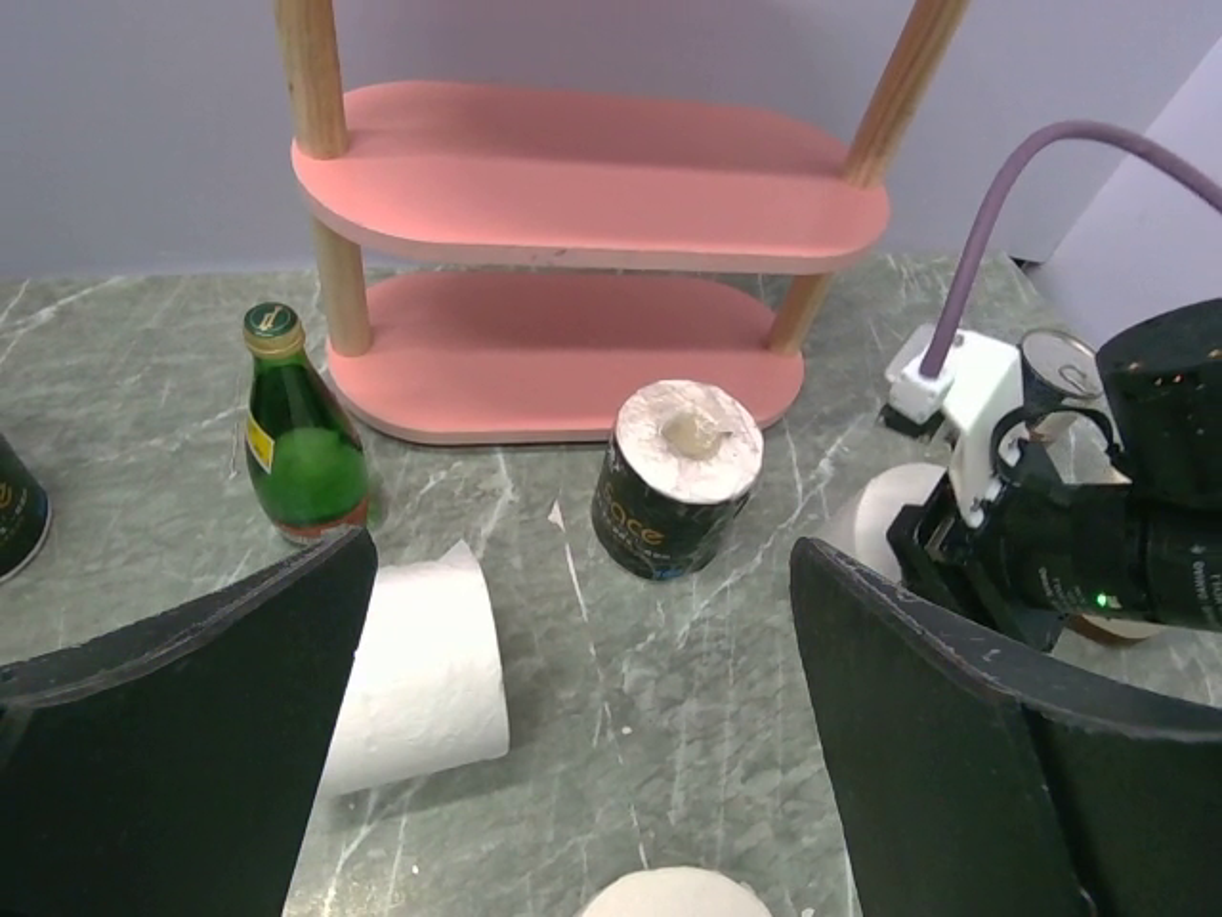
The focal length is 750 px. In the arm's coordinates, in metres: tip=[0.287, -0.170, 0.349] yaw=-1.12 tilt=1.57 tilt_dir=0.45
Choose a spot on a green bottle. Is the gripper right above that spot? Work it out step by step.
Green bottle: at (302, 444)
Where the gripper would land: (483, 878)
Offset right in the picture ~ -0.131 m
Offset up in the picture ~ 0.195 m
Picture right, in the arm's axes = (cos(yaw), sin(yaw)) = (cos(-1.12), sin(-1.12)) = (0.436, -0.900)
Picture up, in the arm's axes = (-sin(yaw), cos(yaw)) = (0.900, 0.436)
Move = offset right * picture right + offset up * picture up = -0.131 * (0.436, -0.900) + 0.195 * (0.900, 0.436) = (0.118, 0.203) m
Target = tip + move = (0.287, -0.170) + (0.118, 0.203) = (0.405, 0.033) m
Length of the move = sqrt(0.118**2 + 0.203**2) = 0.235 m
Lined up (within 0.02 m)? 0.235 >= 0.02, so no
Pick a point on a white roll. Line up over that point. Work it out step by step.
White roll: at (422, 711)
Where the gripper would land: (483, 878)
Offset right in the picture ~ -0.041 m
Offset up in the picture ~ 0.054 m
Picture right, in the arm's axes = (cos(yaw), sin(yaw)) = (cos(-1.12), sin(-1.12)) = (0.436, -0.900)
Picture up, in the arm's axes = (-sin(yaw), cos(yaw)) = (0.900, 0.436)
Move = offset right * picture right + offset up * picture up = -0.041 * (0.436, -0.900) + 0.054 * (0.900, 0.436) = (0.031, 0.060) m
Target = tip + move = (0.287, -0.170) + (0.031, 0.060) = (0.318, -0.110) m
Length of the move = sqrt(0.031**2 + 0.060**2) = 0.068 m
Lined up before moving (within 0.02 m)? 0.068 >= 0.02, so no
